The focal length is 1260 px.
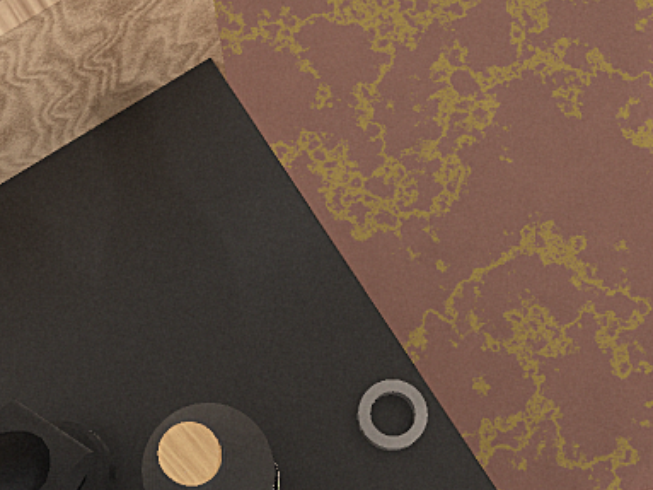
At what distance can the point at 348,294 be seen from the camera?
93.1cm

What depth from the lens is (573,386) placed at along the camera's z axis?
1.568 metres

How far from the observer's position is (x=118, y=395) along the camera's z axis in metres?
0.910

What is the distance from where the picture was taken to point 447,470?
901mm

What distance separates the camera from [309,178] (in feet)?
5.344

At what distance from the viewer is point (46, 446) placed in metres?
0.756
